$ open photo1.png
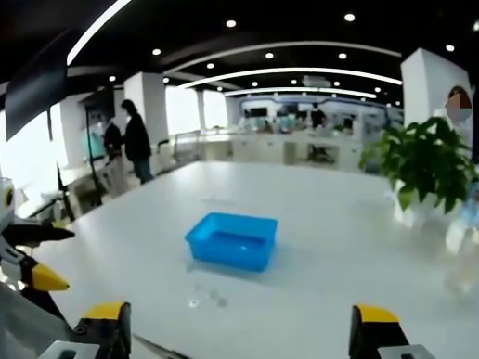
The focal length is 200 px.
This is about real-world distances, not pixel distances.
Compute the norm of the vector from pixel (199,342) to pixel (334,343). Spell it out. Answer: twenty centimetres
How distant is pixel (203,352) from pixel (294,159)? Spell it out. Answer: two hundred ninety-two centimetres
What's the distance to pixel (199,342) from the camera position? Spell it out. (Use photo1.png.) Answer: twenty centimetres
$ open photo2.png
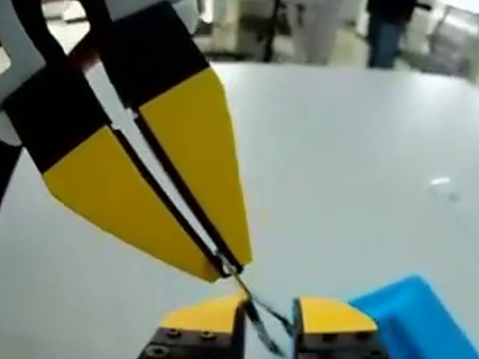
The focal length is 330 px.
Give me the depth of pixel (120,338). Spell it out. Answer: twenty-five centimetres
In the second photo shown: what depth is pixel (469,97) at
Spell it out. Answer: seventy-four centimetres
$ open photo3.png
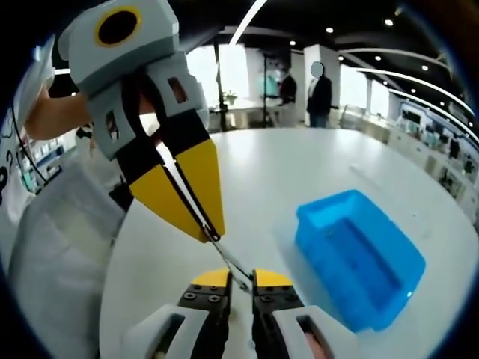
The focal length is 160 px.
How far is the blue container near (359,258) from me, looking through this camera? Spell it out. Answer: sixteen centimetres
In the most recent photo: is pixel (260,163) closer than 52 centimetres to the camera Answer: yes
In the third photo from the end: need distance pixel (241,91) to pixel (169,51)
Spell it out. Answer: two hundred twenty-two centimetres
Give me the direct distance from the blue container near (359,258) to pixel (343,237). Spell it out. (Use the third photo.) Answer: four centimetres
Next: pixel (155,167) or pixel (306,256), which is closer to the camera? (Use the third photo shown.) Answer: pixel (155,167)
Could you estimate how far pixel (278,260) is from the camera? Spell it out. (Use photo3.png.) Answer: nineteen centimetres
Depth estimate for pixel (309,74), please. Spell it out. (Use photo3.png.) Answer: two hundred fifty-eight centimetres
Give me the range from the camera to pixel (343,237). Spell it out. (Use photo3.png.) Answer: twenty centimetres
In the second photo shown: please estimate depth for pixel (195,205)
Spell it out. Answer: eight centimetres
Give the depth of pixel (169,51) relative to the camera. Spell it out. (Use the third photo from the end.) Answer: two hundred seventy-four centimetres
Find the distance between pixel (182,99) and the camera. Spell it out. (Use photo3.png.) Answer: eight centimetres
